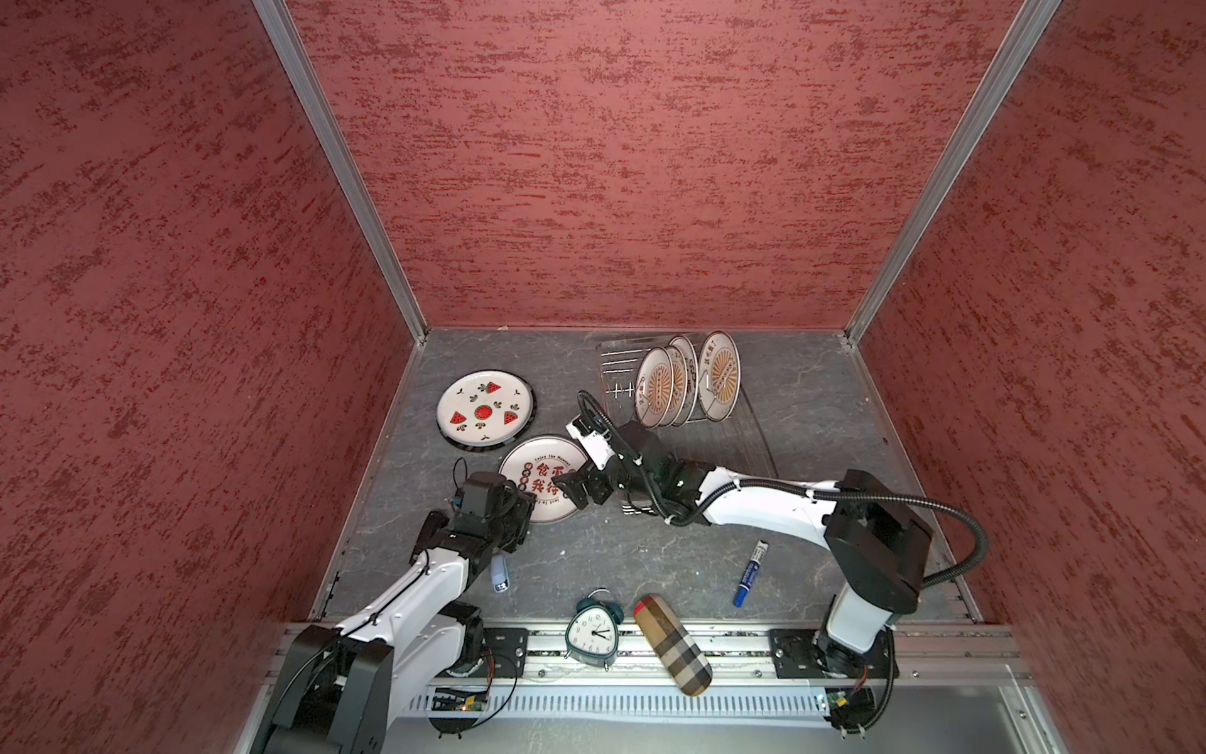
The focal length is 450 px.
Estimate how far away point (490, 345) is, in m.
1.216
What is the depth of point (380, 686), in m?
0.422
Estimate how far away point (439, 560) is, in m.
0.591
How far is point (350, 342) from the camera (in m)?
0.961
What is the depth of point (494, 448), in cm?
97.8
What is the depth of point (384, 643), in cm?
43.5
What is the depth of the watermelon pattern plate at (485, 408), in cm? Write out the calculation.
True size ≈ 22.1 cm
Opposite edges: (436, 408), (534, 408)
Size in the image = 534 − 436 = 98 px
Distance from the camera = focal length × true size / size in the image = 450 × 22.1 / 98 = 101.5 cm
